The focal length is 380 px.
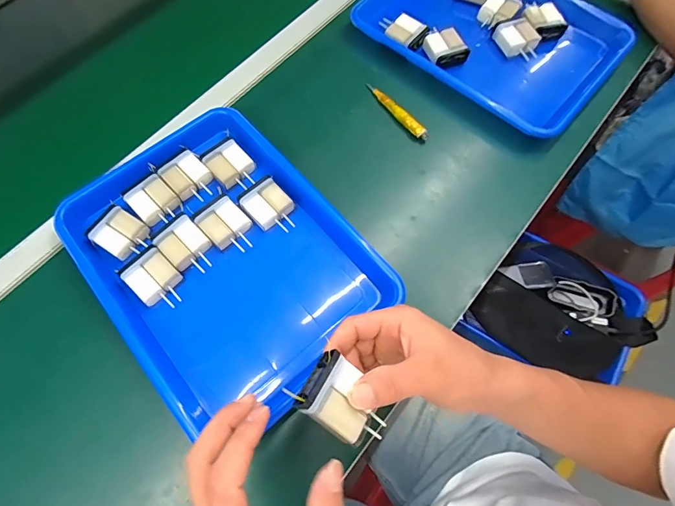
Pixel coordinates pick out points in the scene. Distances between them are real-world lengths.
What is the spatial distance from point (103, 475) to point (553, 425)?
1.348 feet

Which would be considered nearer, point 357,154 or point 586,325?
point 357,154

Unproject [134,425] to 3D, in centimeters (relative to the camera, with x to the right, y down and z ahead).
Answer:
(-20.6, 17.5, 37.1)

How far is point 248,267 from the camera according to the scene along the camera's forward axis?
16.34 inches

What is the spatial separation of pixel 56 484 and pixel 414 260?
1.398 ft

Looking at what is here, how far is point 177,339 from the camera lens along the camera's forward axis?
375 millimetres

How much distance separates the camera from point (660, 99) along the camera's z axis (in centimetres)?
70.5

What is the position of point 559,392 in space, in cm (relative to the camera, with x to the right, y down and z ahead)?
(17.7, 11.2, 32.2)

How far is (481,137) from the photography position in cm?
52.0

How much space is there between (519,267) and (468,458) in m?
0.381

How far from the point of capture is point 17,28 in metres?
1.007

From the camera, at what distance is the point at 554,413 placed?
0.328 meters

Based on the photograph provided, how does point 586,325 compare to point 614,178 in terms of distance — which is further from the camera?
point 614,178

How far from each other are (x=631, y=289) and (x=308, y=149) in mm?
679

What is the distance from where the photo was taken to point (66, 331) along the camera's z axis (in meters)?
0.385

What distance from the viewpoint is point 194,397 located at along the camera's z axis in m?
0.359

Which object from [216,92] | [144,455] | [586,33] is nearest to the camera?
[144,455]

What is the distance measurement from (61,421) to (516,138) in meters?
0.618

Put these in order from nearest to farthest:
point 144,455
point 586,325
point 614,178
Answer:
point 144,455
point 586,325
point 614,178

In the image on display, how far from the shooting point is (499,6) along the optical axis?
0.567m

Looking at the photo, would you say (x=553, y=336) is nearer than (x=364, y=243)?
No

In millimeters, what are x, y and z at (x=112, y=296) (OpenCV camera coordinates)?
(-229, 44, 371)

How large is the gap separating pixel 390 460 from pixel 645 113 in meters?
0.751
